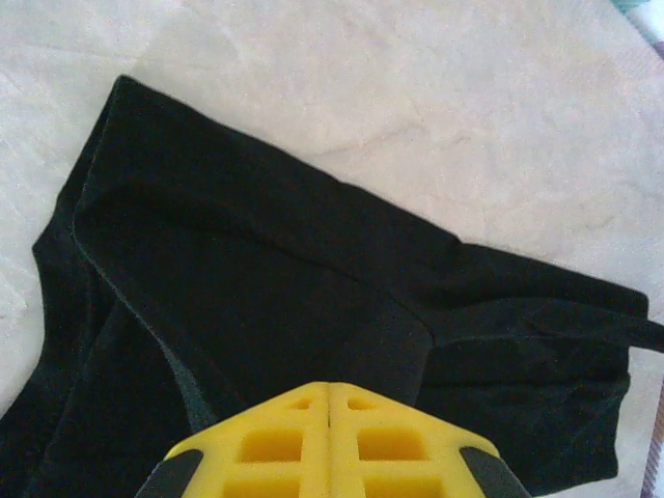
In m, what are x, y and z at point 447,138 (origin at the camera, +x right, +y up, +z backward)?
(0.112, 0.103, -0.375)

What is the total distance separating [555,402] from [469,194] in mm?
269

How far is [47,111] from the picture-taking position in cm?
22.6

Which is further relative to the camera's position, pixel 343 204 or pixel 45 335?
pixel 343 204

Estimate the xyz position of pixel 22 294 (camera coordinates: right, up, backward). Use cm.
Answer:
(-17.0, -2.5, -22.6)

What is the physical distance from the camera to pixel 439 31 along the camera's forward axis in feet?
1.19

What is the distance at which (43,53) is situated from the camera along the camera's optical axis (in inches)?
8.80

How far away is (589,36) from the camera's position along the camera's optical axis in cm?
47.4

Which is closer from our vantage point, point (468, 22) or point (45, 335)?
point (45, 335)

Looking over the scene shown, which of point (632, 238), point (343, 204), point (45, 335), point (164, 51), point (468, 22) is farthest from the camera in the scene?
point (632, 238)

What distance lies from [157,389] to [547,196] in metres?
0.43

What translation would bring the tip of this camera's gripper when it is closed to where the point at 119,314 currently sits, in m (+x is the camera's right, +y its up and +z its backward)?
(-0.125, -0.004, -0.151)

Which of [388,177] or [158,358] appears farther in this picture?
[388,177]

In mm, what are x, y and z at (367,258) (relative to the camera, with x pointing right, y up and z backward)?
(34, -7, -329)

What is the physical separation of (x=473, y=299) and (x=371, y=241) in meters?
0.13

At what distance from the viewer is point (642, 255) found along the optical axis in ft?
1.87

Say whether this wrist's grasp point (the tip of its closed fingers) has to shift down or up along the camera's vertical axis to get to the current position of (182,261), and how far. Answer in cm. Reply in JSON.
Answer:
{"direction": "up", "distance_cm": 2.8}

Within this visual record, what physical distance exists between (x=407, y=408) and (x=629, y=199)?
0.62 metres

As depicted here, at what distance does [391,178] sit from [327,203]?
6.9 centimetres

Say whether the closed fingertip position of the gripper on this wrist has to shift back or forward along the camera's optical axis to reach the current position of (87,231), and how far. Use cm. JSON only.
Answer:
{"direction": "forward", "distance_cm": 13.5}

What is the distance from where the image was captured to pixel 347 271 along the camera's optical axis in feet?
1.04

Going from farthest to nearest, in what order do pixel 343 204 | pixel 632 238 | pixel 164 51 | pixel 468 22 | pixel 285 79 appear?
pixel 632 238 > pixel 468 22 > pixel 343 204 > pixel 285 79 > pixel 164 51

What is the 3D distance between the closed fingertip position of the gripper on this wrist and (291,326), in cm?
19.5

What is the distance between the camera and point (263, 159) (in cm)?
28.5

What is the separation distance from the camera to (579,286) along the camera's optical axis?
0.47 metres

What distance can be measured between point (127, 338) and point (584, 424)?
20.75 inches

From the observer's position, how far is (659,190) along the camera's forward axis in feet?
1.91
